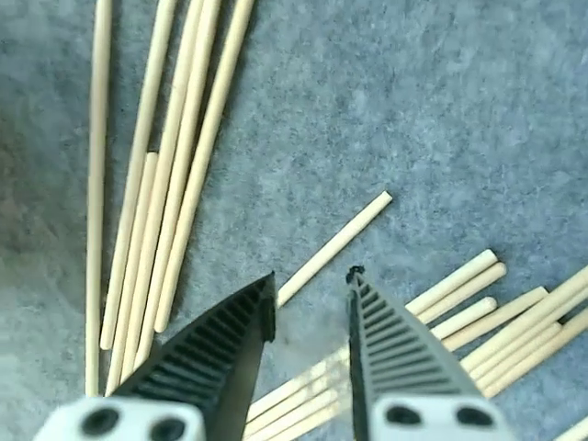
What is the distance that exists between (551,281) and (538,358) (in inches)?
1.26

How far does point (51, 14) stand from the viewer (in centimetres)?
16.4

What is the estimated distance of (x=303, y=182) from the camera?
0.542 ft

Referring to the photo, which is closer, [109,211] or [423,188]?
[423,188]

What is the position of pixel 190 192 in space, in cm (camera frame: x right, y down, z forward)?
(-4.2, -1.1, 16.8)

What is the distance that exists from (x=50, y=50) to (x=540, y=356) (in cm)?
23.1

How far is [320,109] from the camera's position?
6.19 inches

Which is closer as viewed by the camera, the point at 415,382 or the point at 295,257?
the point at 415,382

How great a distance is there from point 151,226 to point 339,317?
0.291ft

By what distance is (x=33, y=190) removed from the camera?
0.185 metres

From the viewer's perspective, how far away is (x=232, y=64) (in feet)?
0.508

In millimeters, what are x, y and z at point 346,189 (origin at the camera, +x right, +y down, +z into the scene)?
(21, -12, 163)

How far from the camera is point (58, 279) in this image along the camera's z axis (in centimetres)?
19.5

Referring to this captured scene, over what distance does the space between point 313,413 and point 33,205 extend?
15.7cm

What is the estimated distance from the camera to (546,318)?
161mm

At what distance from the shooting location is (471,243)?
0.161 metres

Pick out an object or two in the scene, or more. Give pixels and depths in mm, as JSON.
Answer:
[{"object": "grey worktop", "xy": [441, 110], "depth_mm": 151}]

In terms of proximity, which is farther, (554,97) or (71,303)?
(71,303)
